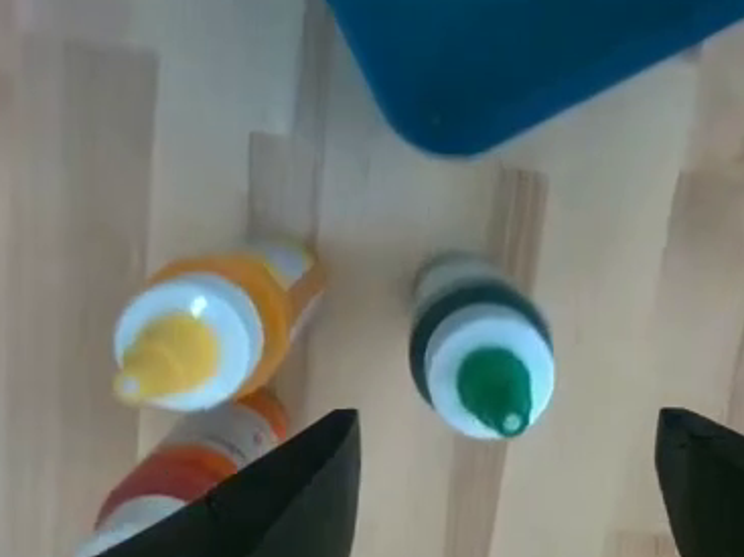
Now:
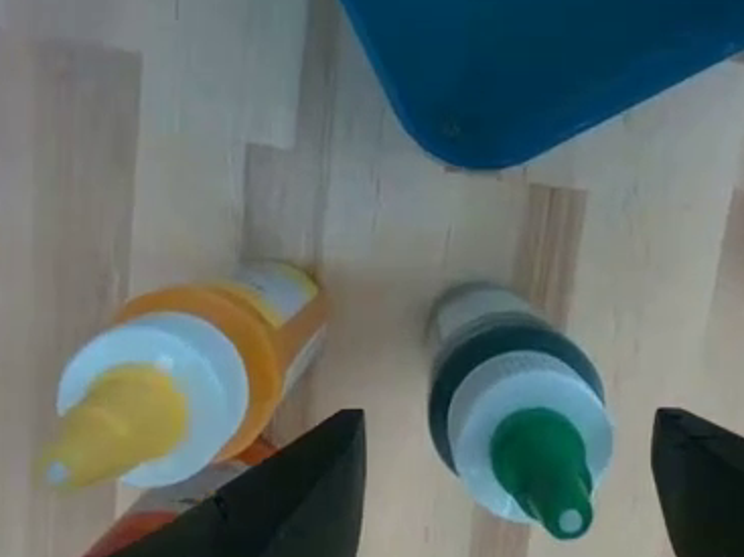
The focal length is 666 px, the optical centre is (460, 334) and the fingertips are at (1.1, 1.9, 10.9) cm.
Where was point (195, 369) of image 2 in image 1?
[227, 318]
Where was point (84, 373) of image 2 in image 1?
[140, 319]
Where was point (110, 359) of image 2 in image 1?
[160, 309]
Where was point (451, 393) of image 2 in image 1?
[427, 344]
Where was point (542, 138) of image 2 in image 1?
[510, 126]
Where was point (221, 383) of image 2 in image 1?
[246, 331]
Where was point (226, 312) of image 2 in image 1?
[246, 275]
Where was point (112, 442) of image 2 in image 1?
[166, 369]
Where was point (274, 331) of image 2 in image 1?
[283, 293]
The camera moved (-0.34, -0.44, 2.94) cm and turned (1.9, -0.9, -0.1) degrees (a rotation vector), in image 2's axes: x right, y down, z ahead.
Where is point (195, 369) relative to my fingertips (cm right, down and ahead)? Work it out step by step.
In image 1: (227, 318)
Lens distortion: small
Corrected for the turn = (227, 318) rotated by (-1.9, 0.9, 0.1) degrees = (239, 340)
Parallax in x = 239 - 195 = 44 px
Pixels from centre = 239 - 460 = -221 px
Depth = (focal length · move right - pixels from centre · move ahead) / parallax = (666 · (-0.34) - (-221) · 2.94) / 44 = (-226.44 - (-649.74)) / 44 = 423.3 / 44 = 9.6 cm
Right of the camera = (x - centre x) · depth / focal length = (195 - 460) · 9.6 / 666 = -3.8 cm
Down from the camera = (y - centre y) · depth / focal length = (369 - 334) · 9.6 / 666 = 0.5 cm
Offset = (right, down, depth) - fingertips = (-3.8, 0.5, 9.6) - (1.1, 1.9, 10.9) = (-4.9, -1.4, -1.3) cm
Would the fingertips close on that exact spot? maybe
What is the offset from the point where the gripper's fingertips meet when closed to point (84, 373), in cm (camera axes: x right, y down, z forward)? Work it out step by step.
In image 1: (140, 319)
Lens distortion: small
Corrected for the turn = (140, 319) rotated by (-1.9, 0.9, 0.1) degrees = (153, 341)
Parallax in x = 153 - 84 = 69 px
Pixels from centre = 153 - 460 = -307 px
Depth = (focal length · move right - pixels from centre · move ahead) / parallax = (666 · (-0.34) - (-307) · 2.94) / 69 = (-226.44 - (-902.58)) / 69 = 676.14 / 69 = 9.8 cm
Right of the camera = (x - centre x) · depth / focal length = (84 - 460) · 9.8 / 666 = -5.5 cm
Down from the camera = (y - centre y) · depth / focal length = (373 - 334) · 9.8 / 666 = 0.6 cm
Offset = (right, down, depth) - fingertips = (-5.5, 0.6, 9.8) - (1.1, 1.9, 10.9) = (-6.6, -1.3, -1.1) cm
Would the fingertips close on that exact spot? no
